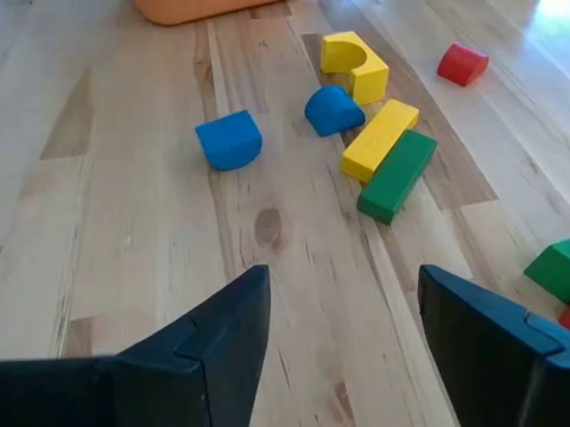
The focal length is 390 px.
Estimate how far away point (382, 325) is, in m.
0.201
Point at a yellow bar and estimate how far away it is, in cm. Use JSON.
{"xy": [396, 118], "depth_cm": 28.0}
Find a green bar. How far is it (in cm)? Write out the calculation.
Pixel: (385, 193)
Endpoints: (381, 166), (413, 185)
Size in the image = sqrt((413 - 381)^2 + (185 - 166)^2) = 37 px
Actual size ≈ 2.4 cm
Distance = focal length * actual size / size in the image = 390 * 2.4 / 37 = 25.3 cm
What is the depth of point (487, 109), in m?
0.312
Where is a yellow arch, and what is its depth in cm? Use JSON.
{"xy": [348, 57], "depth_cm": 32.0}
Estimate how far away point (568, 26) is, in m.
0.401
